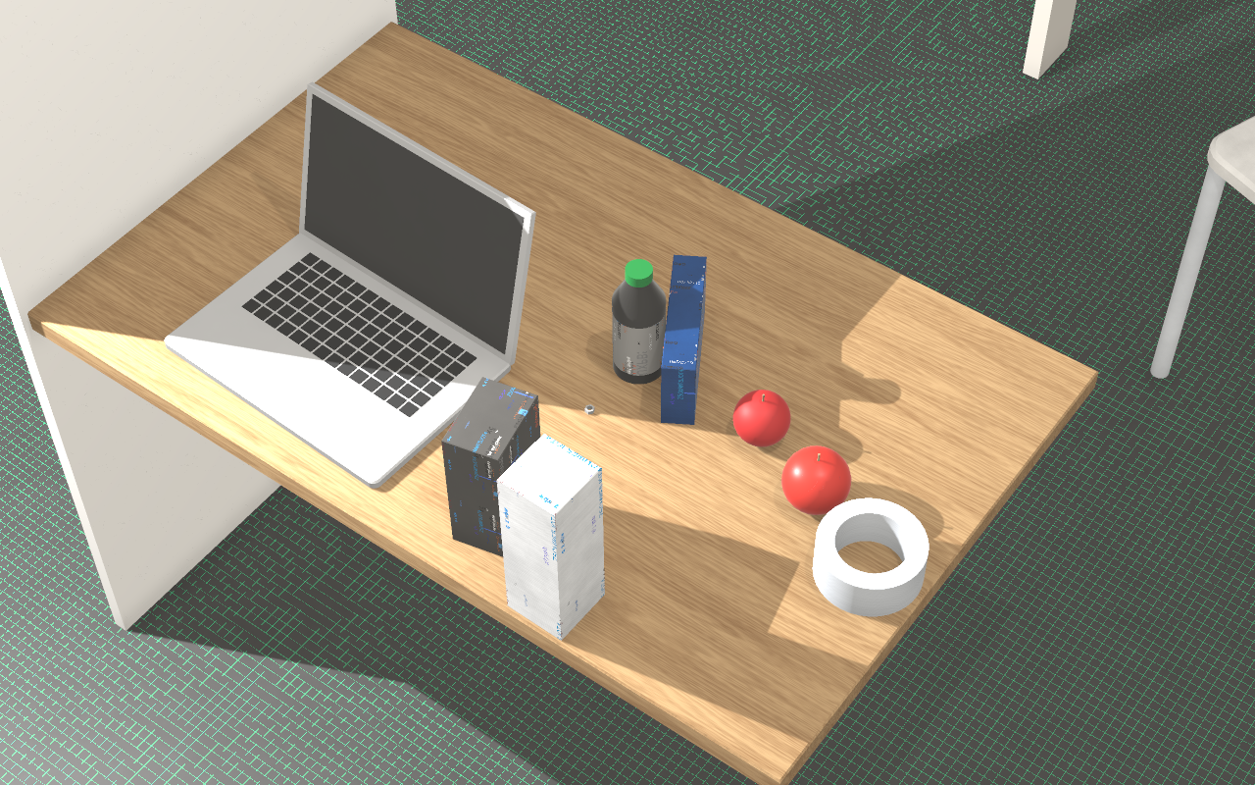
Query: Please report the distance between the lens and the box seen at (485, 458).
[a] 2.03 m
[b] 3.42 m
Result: [a] 2.03 m
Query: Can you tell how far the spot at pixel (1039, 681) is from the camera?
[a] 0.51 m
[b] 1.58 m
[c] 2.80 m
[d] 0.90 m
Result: [c] 2.80 m
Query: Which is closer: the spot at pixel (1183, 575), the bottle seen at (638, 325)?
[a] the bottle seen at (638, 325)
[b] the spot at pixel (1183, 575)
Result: [a] the bottle seen at (638, 325)
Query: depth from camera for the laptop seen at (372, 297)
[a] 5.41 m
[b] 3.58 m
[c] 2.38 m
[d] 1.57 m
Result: [c] 2.38 m
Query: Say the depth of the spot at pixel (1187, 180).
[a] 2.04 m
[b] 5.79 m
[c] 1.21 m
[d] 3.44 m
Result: [d] 3.44 m
